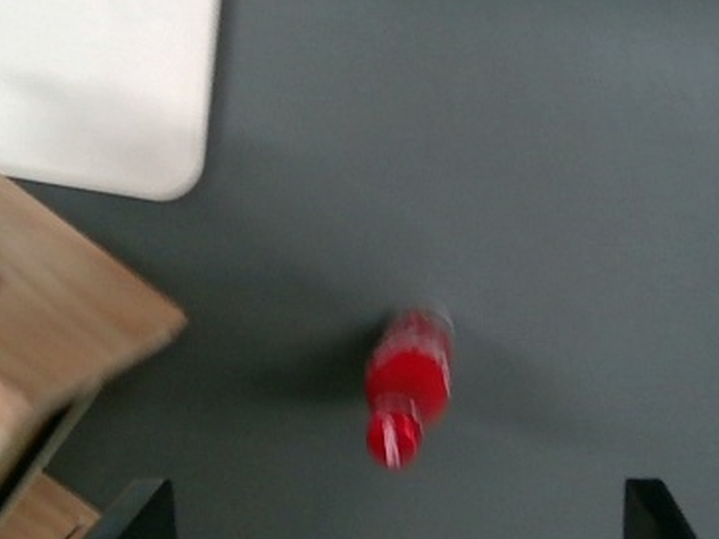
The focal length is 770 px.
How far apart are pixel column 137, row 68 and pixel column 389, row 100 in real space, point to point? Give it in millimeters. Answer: 186 millimeters
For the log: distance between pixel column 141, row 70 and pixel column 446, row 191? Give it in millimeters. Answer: 239 millimeters
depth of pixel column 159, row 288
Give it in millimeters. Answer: 602 millimeters
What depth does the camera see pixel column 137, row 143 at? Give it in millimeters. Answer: 580 millimeters
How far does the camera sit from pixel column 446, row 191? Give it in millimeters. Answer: 553 millimeters
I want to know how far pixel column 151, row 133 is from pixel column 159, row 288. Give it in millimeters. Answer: 117 millimeters
